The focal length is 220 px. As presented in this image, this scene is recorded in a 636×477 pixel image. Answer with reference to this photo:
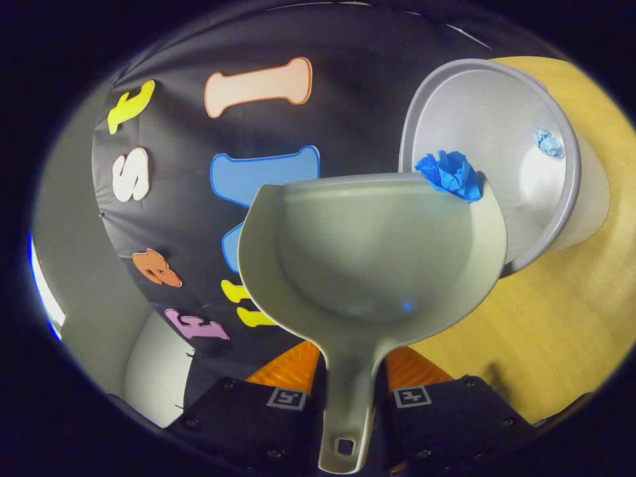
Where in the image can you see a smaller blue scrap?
(548, 143)

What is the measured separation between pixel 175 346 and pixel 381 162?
5.425ft

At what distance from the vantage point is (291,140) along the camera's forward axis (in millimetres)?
491

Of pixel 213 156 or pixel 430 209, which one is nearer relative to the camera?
pixel 430 209

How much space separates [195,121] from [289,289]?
579mm

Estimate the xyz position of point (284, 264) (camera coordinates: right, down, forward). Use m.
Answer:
(-0.028, 0.024, 0.180)

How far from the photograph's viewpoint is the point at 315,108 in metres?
0.45

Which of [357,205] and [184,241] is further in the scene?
[184,241]

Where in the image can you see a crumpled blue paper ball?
(452, 173)

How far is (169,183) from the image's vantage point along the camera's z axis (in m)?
0.52

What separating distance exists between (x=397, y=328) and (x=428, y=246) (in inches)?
2.83

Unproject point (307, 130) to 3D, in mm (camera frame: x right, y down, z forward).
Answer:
(-34, -303, 481)

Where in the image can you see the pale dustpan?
(368, 251)

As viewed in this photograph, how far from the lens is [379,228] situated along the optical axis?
16.6 centimetres

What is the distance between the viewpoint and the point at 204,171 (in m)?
0.52

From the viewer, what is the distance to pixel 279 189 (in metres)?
0.21

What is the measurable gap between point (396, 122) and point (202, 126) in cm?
50.7

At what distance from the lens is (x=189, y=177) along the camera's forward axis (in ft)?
1.70

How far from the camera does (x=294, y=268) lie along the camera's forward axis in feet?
0.58

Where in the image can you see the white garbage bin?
(488, 112)
